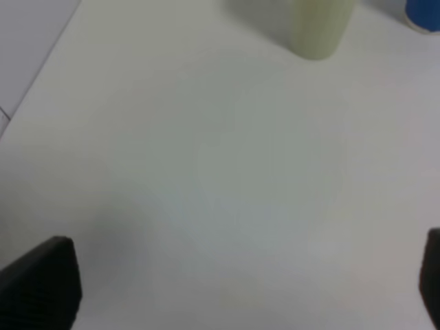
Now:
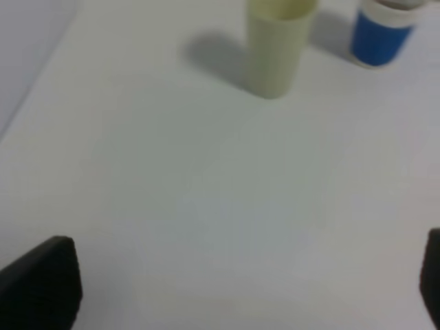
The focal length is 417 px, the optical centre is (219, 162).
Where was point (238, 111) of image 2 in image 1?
[276, 72]
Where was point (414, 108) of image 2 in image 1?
out of view
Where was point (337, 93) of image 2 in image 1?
[387, 60]
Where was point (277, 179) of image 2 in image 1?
[312, 149]
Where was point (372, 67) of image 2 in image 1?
[428, 32]
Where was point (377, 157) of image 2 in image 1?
[423, 133]
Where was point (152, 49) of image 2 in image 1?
out of view
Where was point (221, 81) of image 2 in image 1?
[261, 37]
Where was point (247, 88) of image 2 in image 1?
[288, 47]
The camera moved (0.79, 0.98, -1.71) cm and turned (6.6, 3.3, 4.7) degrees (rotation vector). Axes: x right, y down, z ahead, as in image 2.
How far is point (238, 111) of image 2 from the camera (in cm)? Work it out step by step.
In image 1: (276, 72)
Lens distortion: small
With the camera's turn undone = (276, 72) rotated by (-6.6, -3.3, -4.7) degrees = (245, 118)
Parallax in x = 245 - 238 = 7 px, too small to triangulate
Depth by eye: about 45.8 cm
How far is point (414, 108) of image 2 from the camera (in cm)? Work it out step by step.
In image 1: out of view, so can't triangulate
Depth by eye: about 46.1 cm
